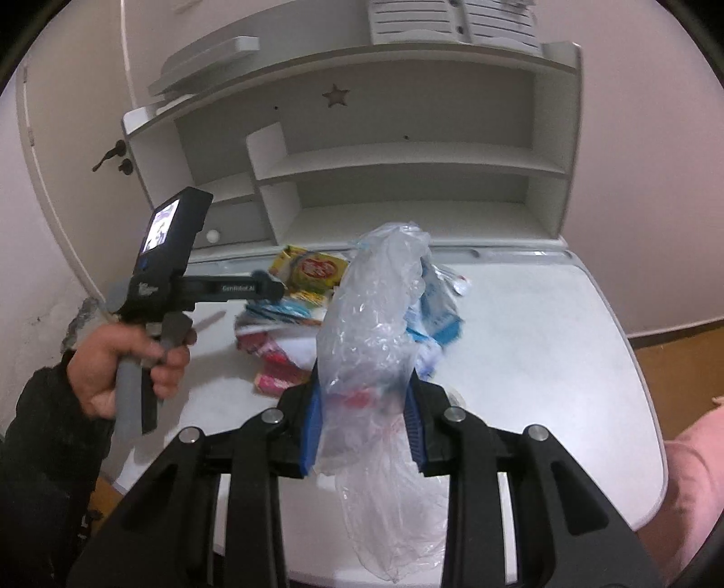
pixel (539,127) observed depth - 33.7 cm
the white table at (543,339) camera range - 25.1 cm
farther target (pixel (423,398), pixel (275,374)) - pixel (275,374)
closest between pixel (215,415) and pixel (258,88) - pixel (215,415)
pixel (397,124) depth from viewpoint - 40.3 cm
